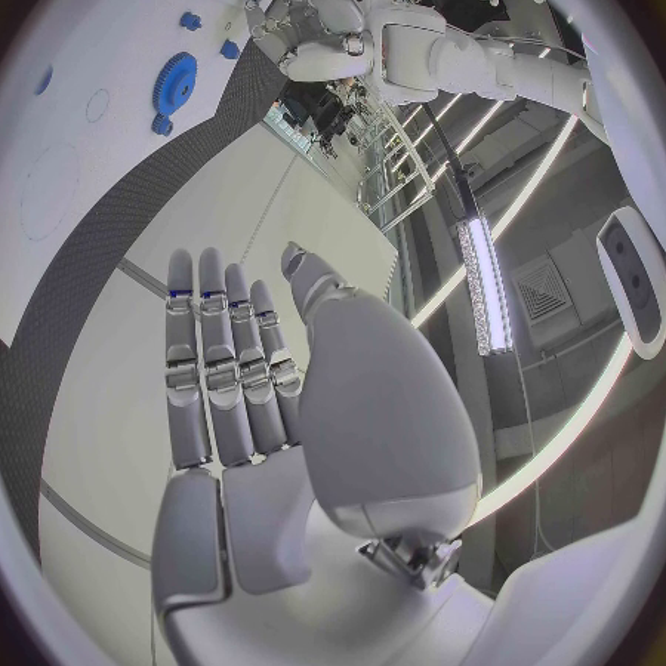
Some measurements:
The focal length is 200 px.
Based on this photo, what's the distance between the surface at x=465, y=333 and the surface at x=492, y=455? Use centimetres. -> roughly 130.9 centimetres
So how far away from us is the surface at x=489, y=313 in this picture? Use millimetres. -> roughly 516 millimetres
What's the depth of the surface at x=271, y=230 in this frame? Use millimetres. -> roughly 1099 millimetres
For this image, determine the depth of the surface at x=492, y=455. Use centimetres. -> roughly 183.3 centimetres
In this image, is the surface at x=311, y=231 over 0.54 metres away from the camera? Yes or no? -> yes
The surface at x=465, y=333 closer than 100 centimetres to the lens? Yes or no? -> no
